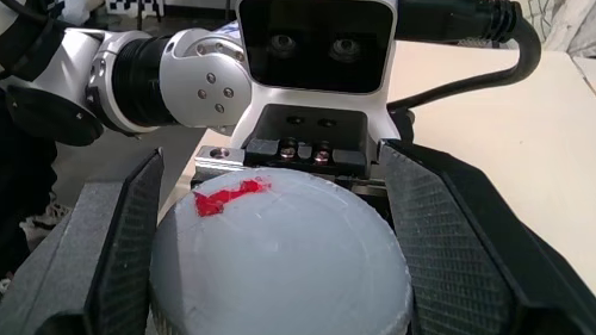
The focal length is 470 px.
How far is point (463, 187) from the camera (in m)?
0.074
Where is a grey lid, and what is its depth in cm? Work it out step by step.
Location: (278, 278)
Endpoints: (150, 286), (410, 286)
Size in the image = 410 - 150 = 260 px
Real size ~ 4.4 cm
Distance from the camera = focal length * real size / size in the image = 470 * 4.4 / 260 = 8.0 cm
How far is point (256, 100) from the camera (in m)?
0.174
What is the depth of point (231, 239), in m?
0.086
